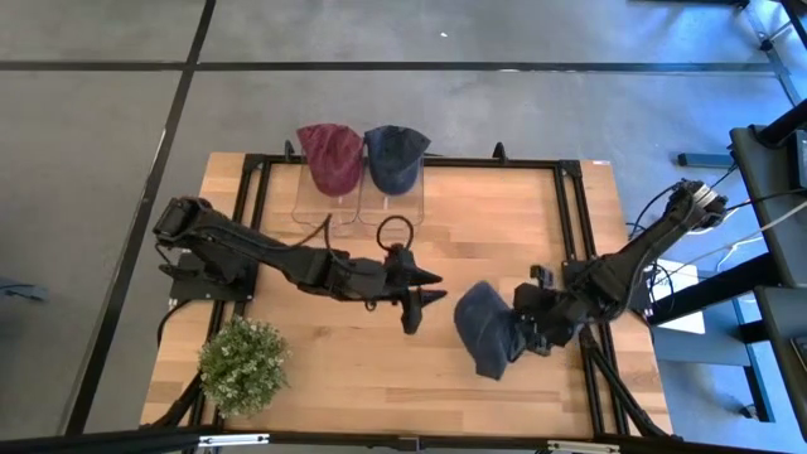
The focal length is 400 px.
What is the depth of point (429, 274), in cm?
77.4
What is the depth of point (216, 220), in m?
0.65
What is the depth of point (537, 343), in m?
0.77
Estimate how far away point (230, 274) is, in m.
0.90
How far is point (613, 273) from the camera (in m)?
0.68
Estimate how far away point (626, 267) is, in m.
0.68
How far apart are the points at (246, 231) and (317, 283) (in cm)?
14.5
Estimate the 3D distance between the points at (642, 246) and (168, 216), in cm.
80.5
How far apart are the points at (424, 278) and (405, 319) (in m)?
0.12
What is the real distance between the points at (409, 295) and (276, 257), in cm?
23.5
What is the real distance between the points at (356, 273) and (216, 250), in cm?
37.7
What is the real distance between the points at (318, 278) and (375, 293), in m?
0.10
